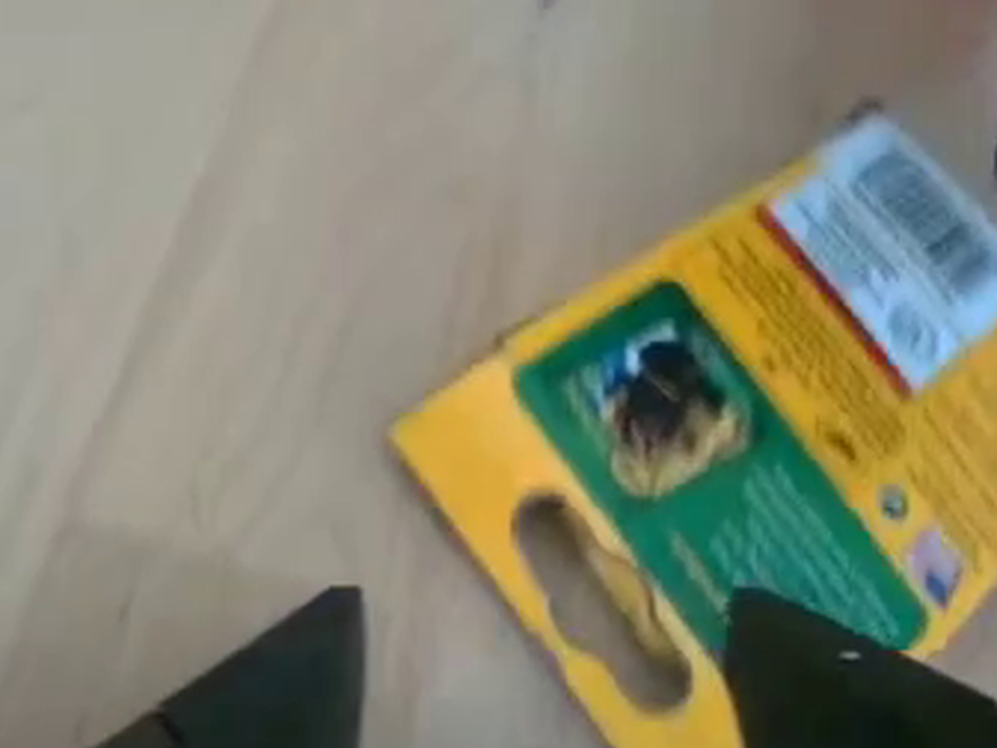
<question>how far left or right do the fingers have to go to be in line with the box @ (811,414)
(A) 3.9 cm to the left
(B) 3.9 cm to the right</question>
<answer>B</answer>
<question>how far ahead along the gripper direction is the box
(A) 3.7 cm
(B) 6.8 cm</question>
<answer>A</answer>
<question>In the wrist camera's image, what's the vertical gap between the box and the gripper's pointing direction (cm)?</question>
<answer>1.4 cm up.</answer>
